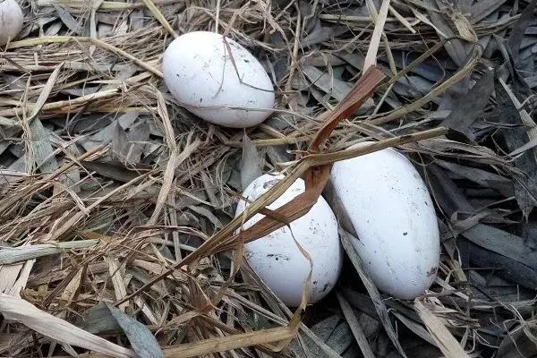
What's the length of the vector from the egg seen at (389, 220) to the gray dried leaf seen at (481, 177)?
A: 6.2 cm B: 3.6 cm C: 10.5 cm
A
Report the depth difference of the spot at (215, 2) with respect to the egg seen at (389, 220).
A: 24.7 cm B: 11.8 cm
B
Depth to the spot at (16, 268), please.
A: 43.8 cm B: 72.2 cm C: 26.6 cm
A
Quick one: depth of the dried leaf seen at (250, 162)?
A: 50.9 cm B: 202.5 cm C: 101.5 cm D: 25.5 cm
A
